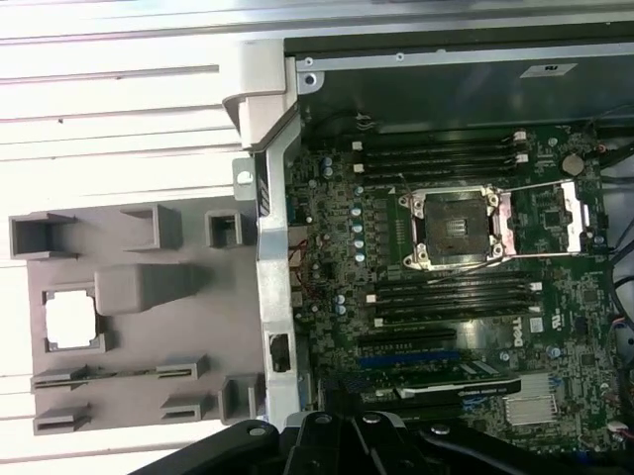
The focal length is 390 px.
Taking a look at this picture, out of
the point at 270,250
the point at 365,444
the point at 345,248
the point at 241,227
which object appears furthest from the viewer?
the point at 345,248

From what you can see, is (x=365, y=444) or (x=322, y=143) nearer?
(x=365, y=444)

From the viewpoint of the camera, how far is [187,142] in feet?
1.24

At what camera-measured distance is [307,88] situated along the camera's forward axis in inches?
8.41

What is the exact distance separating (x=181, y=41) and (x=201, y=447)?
0.39 meters

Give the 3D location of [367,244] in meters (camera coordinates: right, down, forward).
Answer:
(0.047, 0.001, 0.358)

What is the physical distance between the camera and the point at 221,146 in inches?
14.92

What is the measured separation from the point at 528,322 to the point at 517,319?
11 mm

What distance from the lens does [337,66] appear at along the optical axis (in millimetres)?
212

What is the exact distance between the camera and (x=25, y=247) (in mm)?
335

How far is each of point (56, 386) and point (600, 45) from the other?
467 mm

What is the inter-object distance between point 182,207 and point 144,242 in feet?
0.16

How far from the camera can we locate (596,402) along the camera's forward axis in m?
0.36

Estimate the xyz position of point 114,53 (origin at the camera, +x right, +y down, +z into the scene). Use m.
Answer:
(-0.197, -0.186, 0.380)

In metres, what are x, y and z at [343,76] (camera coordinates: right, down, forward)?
(0.016, -0.096, 0.225)

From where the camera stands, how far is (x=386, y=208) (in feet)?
1.18

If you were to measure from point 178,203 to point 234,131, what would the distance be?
0.09 metres

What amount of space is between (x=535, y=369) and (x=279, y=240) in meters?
0.29

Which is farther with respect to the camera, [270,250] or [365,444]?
[270,250]

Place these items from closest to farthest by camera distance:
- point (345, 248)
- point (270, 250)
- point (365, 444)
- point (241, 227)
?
point (365, 444) < point (270, 250) < point (241, 227) < point (345, 248)

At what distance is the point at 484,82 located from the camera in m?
0.26

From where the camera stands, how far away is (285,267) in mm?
206

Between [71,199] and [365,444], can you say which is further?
[71,199]
